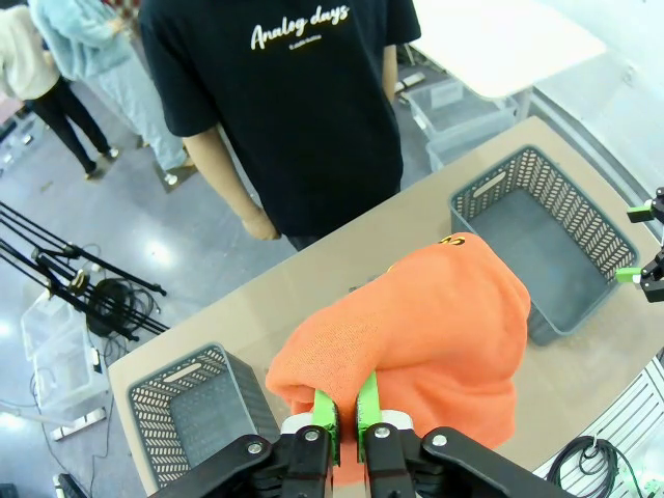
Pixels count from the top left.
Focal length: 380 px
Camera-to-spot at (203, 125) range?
563 millimeters.

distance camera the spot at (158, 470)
511 millimeters.

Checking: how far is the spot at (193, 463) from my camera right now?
606 millimeters.

